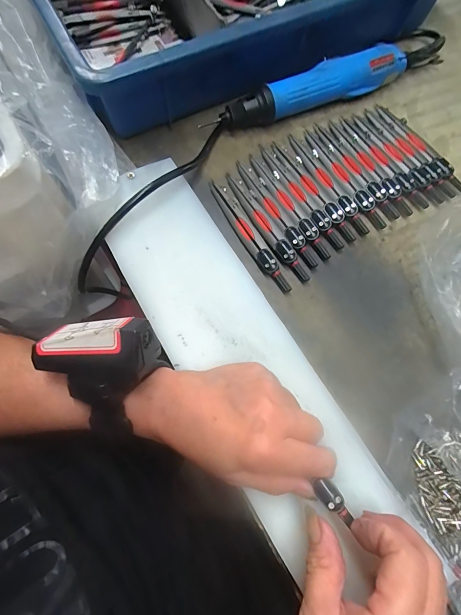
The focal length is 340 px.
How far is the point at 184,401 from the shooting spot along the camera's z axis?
22.0 centimetres

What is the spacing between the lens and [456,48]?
40.6 cm

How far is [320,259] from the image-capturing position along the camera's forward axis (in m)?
0.31

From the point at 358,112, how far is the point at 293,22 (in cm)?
11.0

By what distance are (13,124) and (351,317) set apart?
291 mm

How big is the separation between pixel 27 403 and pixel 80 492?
0.232 feet

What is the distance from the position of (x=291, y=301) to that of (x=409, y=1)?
350 millimetres

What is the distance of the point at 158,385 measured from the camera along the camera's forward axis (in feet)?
0.74

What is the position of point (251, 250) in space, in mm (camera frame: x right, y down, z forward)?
(19, -52, 306)

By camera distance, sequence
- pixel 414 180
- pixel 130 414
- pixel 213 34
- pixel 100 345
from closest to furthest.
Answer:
pixel 100 345
pixel 130 414
pixel 213 34
pixel 414 180

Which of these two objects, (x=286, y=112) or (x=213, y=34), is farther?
(x=286, y=112)

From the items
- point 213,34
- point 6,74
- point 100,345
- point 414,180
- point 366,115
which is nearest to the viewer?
point 100,345

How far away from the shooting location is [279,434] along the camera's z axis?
19.8 cm

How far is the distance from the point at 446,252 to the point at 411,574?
0.24m

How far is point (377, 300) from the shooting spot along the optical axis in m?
0.30

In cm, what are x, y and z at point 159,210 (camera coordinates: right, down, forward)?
(-6.4, -8.8, 30.6)

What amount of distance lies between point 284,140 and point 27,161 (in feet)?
0.79

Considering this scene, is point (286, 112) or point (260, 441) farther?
point (286, 112)

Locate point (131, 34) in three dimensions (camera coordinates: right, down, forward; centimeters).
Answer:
(-11.0, -30.3, 37.8)

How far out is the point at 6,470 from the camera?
19.2 centimetres

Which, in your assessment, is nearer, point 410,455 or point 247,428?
point 247,428

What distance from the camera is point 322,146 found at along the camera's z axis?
0.34m

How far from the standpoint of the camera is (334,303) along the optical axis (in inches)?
11.76
